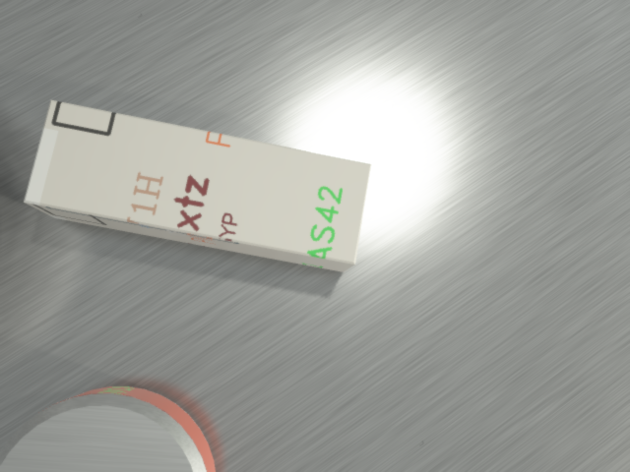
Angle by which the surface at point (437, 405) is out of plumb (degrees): 90
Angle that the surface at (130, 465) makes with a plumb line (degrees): 90
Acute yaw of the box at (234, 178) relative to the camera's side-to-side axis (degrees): 10
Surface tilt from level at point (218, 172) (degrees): 0
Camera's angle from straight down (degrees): 10
